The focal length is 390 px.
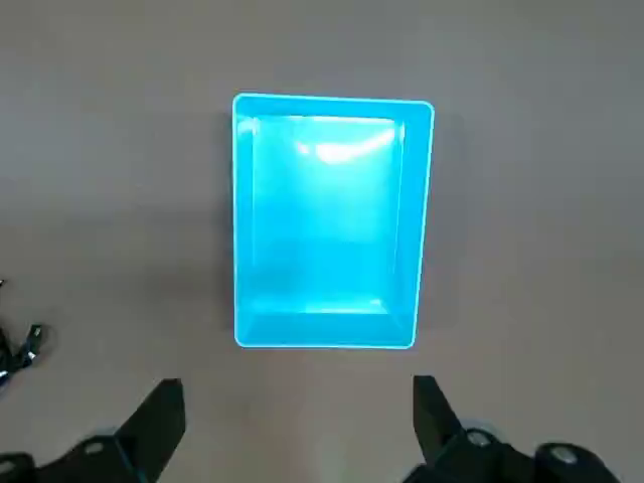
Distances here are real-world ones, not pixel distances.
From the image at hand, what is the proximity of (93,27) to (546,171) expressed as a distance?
0.669 metres

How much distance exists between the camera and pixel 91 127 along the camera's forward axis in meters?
0.540

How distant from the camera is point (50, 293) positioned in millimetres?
586

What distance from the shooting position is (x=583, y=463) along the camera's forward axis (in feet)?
0.280

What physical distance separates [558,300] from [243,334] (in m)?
0.498

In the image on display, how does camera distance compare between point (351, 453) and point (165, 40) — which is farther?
point (351, 453)

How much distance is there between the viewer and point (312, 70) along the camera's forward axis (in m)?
0.538

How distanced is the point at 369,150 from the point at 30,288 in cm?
54.8

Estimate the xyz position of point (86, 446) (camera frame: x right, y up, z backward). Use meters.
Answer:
(-0.060, -0.051, -0.098)

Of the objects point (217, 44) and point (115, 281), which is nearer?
point (217, 44)

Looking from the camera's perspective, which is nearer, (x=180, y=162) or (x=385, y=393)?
(x=180, y=162)

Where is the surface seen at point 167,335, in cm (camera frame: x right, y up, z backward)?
(-24.4, -14.5, -60.8)

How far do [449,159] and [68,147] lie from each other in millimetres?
543

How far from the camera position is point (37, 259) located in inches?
22.60

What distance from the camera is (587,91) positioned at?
0.558 metres

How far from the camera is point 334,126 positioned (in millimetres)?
555

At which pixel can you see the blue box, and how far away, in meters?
[327, 221], 0.582 meters

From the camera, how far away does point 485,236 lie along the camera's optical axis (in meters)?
0.596
